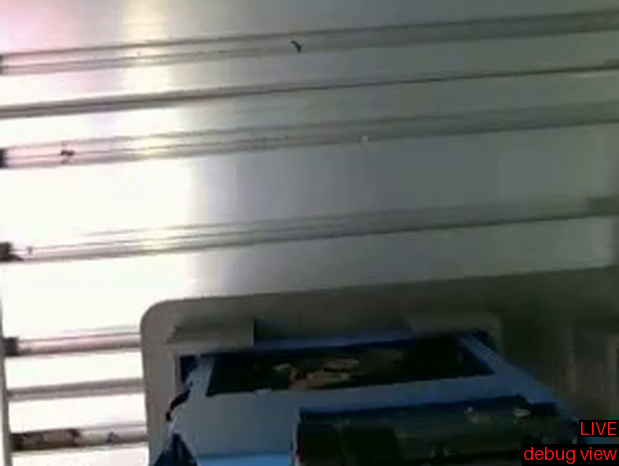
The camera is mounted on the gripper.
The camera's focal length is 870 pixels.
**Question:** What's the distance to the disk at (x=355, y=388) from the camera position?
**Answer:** 265 millimeters

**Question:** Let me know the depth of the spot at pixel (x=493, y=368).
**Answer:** 288 millimeters

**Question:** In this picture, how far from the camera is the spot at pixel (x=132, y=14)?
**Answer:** 360 millimeters

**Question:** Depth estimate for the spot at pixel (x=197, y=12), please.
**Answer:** 362 millimeters

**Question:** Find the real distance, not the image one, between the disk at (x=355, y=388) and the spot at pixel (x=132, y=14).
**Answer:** 190 millimeters

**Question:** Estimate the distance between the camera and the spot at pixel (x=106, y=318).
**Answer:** 369 millimeters

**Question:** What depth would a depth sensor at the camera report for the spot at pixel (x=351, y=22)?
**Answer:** 365 millimeters

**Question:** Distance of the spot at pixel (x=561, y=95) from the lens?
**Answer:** 372 millimeters

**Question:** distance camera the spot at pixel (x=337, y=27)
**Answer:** 365 millimeters

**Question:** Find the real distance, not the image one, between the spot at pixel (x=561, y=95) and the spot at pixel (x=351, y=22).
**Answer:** 96 millimeters

